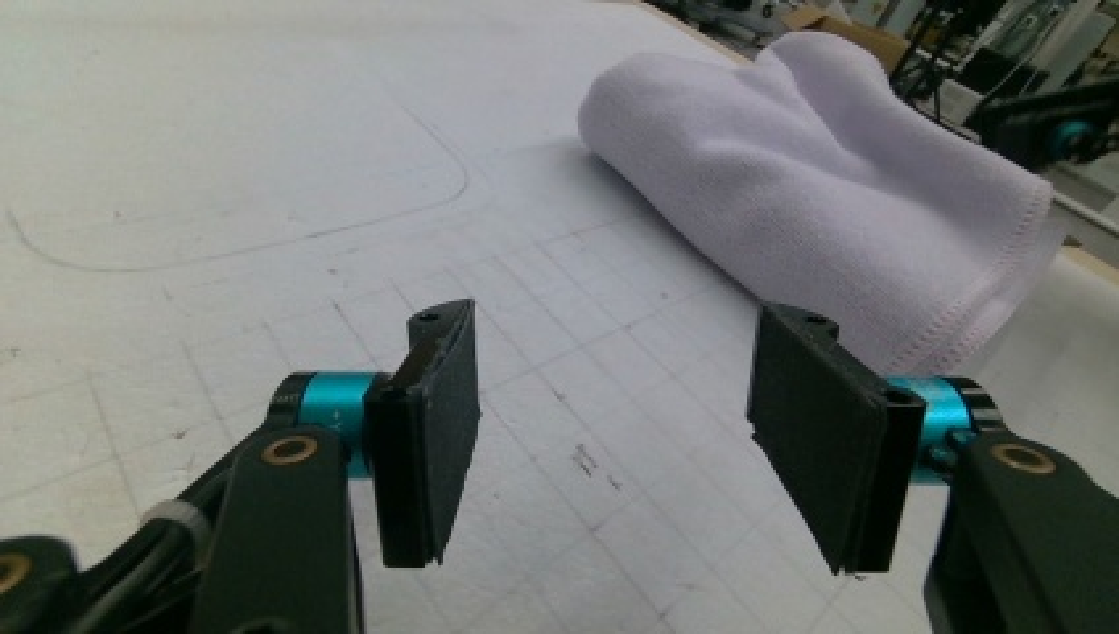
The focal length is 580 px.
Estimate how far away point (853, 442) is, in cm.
7.4
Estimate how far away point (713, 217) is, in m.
0.22
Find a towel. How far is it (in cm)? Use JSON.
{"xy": [874, 225], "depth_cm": 20.3}
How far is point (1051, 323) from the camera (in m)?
0.29
